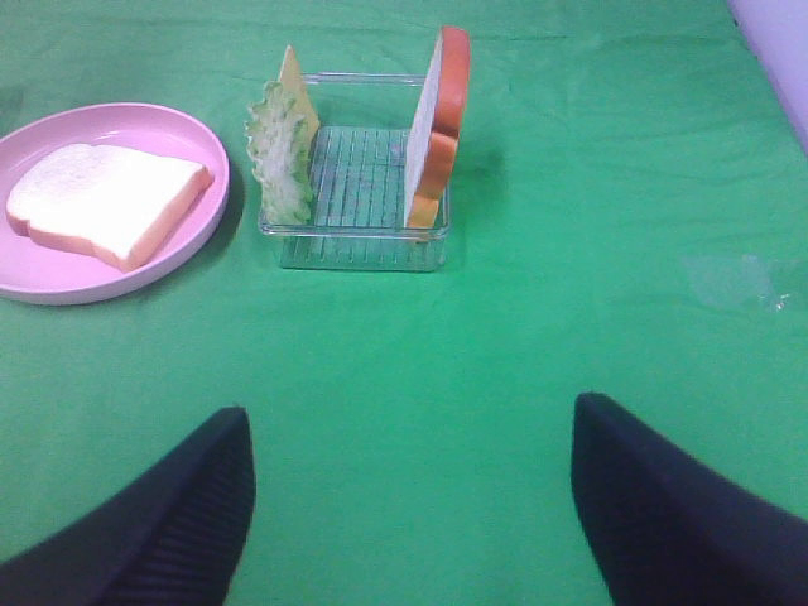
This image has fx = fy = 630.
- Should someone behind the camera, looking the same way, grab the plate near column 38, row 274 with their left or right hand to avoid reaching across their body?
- left
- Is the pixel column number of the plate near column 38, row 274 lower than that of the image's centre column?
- yes
